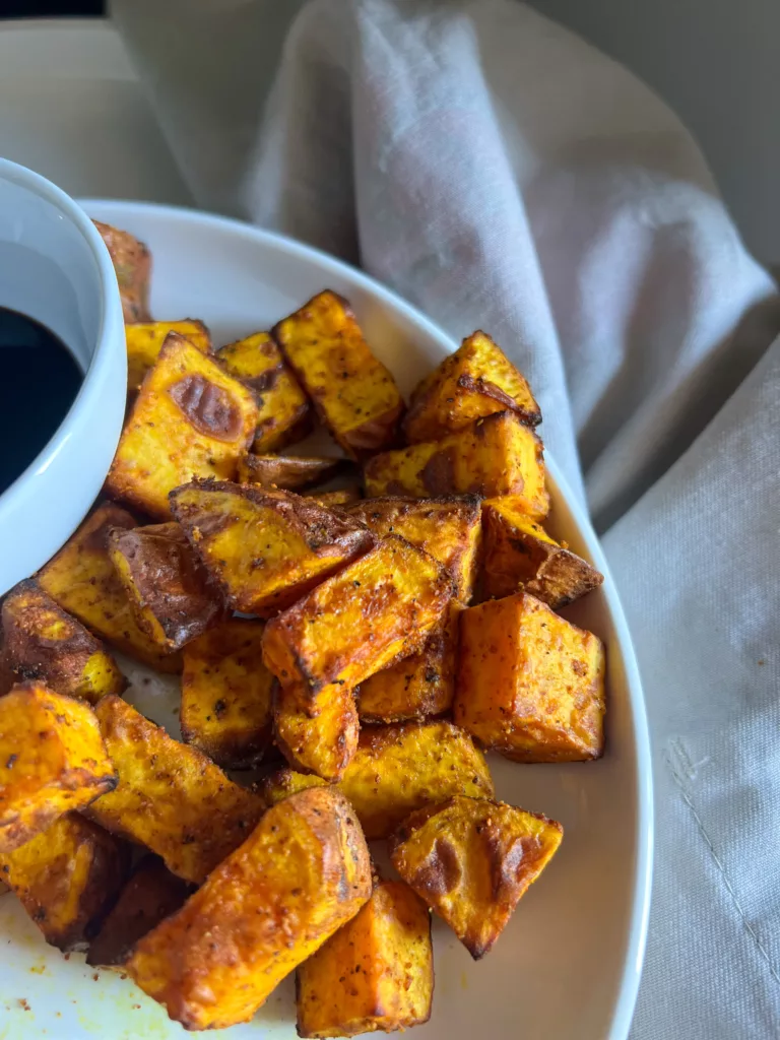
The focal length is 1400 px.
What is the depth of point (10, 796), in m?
0.224
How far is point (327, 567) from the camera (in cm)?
24.4
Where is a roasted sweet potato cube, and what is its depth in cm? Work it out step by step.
Pixel: (259, 914)
Edges: (166, 1005), (352, 813)
Size in the image = √((352 - 166)² + (1005 - 813)²) = 267 px
Actual size ≈ 4.3 cm
Distance = focal length × actual size / size in the image = 1400 × 4.3 / 267 = 22.5 cm
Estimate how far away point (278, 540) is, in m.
0.243
